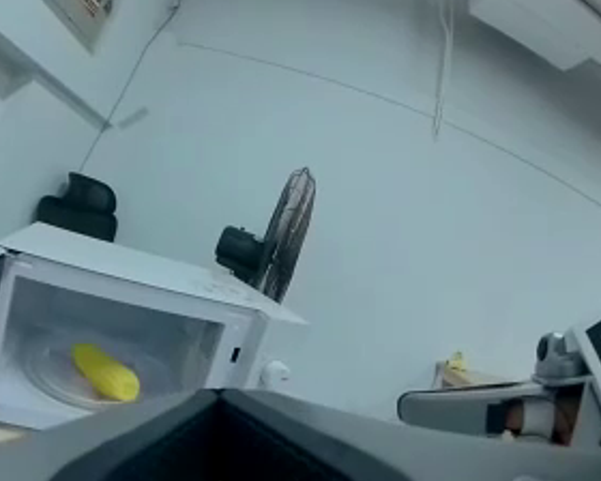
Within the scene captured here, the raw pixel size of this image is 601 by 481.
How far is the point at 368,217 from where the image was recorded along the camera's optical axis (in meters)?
1.836

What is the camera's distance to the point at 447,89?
191.5 centimetres

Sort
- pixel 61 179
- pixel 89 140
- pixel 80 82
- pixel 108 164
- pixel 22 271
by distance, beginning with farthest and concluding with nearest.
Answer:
pixel 108 164 → pixel 89 140 → pixel 61 179 → pixel 80 82 → pixel 22 271

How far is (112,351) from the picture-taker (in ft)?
1.735

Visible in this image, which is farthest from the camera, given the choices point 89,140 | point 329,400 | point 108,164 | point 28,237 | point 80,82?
point 329,400

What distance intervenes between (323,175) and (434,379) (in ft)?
4.578

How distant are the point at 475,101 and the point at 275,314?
211.9cm

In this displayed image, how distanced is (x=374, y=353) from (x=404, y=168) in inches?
41.54

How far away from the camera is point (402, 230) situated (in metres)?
1.873

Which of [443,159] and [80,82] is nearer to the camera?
[80,82]

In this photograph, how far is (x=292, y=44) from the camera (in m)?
1.751

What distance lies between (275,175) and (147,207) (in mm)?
729

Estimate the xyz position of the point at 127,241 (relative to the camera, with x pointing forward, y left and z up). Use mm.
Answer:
(1596, 933, -8)

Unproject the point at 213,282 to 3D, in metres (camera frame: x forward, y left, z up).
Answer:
(0.545, 0.148, -0.074)

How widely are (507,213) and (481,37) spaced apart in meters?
1.159

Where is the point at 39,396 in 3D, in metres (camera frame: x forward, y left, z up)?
(0.316, 0.334, -0.217)

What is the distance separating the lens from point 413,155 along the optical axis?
187.9 cm

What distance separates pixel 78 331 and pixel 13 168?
893 millimetres

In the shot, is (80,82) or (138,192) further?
(138,192)

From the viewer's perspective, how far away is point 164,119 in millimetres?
1628

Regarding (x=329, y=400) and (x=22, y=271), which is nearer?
(x=22, y=271)

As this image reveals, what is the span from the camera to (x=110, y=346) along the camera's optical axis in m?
0.543

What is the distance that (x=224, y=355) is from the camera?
43.6 centimetres
